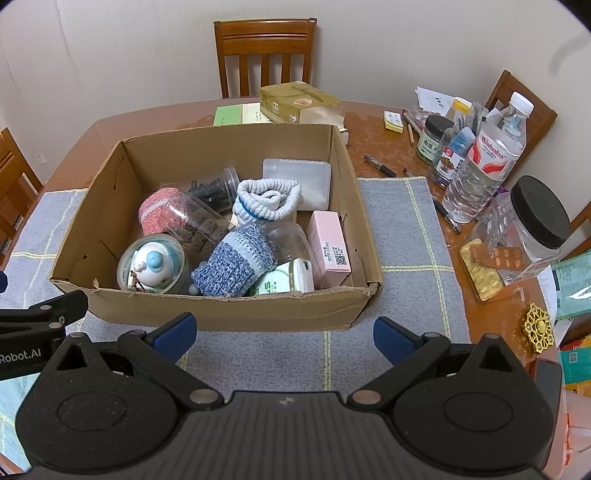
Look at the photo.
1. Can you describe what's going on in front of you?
An open cardboard box full of small items sits on a grey-blue cloth covering part of a wooden table. Bottles, jars, pens and other clutter are gathered on the right side of the table, and wooden chairs stand around it. My black gripper with blue-tipped fingers is in the foreground.
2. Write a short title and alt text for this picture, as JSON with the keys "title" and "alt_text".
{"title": "Box of Odds and Ends on a Dining Table", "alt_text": "An open cardboard box holding yarn-like items, clear containers and small packages sits on a grey-blue cloth on a wooden table, with black gripper fingers in the foreground."}
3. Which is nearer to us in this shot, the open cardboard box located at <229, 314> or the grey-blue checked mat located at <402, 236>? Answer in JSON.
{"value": "open cardboard box"}
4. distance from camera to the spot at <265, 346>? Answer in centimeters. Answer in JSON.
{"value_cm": 25.1}
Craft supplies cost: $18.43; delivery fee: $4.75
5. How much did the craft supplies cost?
They cost $18.43.
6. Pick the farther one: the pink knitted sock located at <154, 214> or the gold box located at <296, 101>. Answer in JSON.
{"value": "gold box"}
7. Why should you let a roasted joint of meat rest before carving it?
Resting helps the meat hold on to its juices, so less runs out when it is cut.
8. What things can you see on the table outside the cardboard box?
There is a clear bottle with a white cap, a clear jar with a black lid, a smaller dark-lidded jar, pens, a gold box, a yellow flower-like ornament and a cloth.
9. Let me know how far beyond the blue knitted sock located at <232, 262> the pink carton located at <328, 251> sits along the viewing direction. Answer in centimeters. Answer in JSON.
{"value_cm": 4.1}
